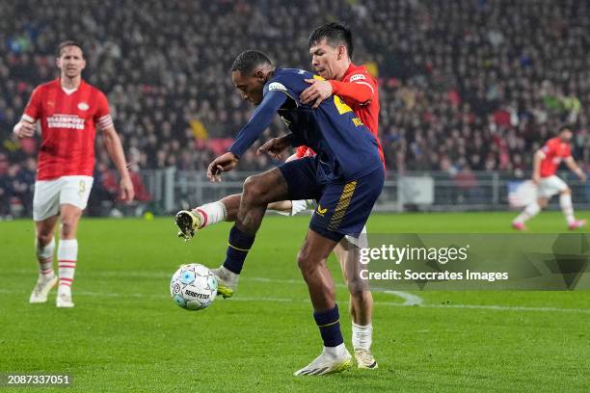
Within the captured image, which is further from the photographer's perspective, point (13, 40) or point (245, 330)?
point (13, 40)

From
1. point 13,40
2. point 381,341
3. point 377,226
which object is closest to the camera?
point 381,341

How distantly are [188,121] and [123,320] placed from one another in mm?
43275

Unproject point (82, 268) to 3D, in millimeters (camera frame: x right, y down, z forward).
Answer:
(-2900, 980, 29109)

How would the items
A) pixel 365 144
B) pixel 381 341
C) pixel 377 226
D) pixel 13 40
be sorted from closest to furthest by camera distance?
1. pixel 365 144
2. pixel 381 341
3. pixel 377 226
4. pixel 13 40

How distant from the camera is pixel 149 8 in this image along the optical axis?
6837 centimetres

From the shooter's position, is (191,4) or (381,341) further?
(191,4)

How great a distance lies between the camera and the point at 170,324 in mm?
17969

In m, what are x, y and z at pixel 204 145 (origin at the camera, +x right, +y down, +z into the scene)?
(-2.54, -1.43, 60.09)

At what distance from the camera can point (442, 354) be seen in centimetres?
1452

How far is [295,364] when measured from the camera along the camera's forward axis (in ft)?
45.0

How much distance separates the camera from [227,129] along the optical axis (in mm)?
61719

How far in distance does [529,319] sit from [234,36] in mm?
51481

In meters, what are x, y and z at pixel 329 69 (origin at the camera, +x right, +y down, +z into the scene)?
(0.22, -0.83, 14.02)

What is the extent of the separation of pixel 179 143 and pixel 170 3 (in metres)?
10.1

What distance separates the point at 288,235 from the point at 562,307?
2277cm

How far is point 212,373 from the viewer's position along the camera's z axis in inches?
507

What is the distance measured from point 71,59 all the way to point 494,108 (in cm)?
5150

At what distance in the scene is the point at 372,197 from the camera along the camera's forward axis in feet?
42.5

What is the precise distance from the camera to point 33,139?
54781 millimetres

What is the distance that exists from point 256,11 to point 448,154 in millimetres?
10137

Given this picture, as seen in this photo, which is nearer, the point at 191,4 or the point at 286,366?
the point at 286,366

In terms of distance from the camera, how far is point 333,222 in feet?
41.9
